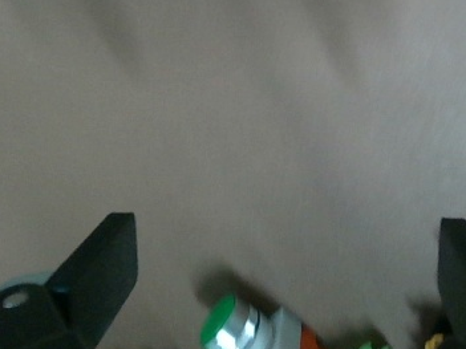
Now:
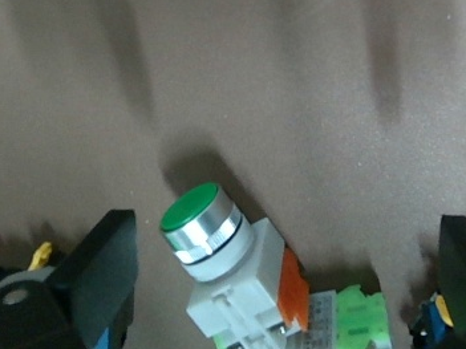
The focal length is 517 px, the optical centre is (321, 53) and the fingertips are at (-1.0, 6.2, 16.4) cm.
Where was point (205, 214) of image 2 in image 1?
[229, 322]
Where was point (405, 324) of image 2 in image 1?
out of view
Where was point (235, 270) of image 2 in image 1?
out of view
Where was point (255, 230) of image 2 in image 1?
[272, 322]
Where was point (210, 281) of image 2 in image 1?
out of view
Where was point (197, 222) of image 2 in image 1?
[224, 330]
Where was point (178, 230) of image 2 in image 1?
[212, 339]
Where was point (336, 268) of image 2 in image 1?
[347, 333]
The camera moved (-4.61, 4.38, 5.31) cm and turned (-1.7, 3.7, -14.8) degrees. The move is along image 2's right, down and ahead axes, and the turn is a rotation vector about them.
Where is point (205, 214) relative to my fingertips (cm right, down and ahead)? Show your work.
Same point in image 1: (229, 322)
Lens distortion: small
Corrected for the turn = (229, 322) rotated by (1.7, -3.7, 14.8) degrees = (132, 271)
Shift in x = 132 − 205 = -73 px
Pixels from centre = 132 − 321 = -189 px
Depth = (focal length × move right − pixels from centre × move ahead) / shift = (517 × (-4.61) − (-189) × 5.31) / (-73) = (-2383.37 − (-1003.59)) / (-73) = -1379.78 / (-73) = 18.9 cm
Right of the camera = (x − centre x) × depth / focal length = (205 − 321) × 18.9 / 517 = -4.2 cm
Down from the camera = (y − centre y) × depth / focal length = (214 − 53) × 18.9 / 517 = 5.9 cm
From the fingertips = (right, down, depth) − fingertips = (-4.2, 5.9, 18.9) − (-1.0, 6.2, 16.4) = (-3.2, -0.3, 2.5) cm
Between the fingers? no
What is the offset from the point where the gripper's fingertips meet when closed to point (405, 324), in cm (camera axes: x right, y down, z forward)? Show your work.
Same point in image 1: out of view, so can't triangulate
Depth ≈ 22.2 cm
Right of the camera ≈ 3.6 cm
Down from the camera ≈ 11.8 cm
From the fingertips = (right, down, depth) − fingertips = (3.6, 11.8, 22.2) − (-1.0, 6.2, 16.4) = (4.6, 5.6, 5.8) cm
Between the fingers? no
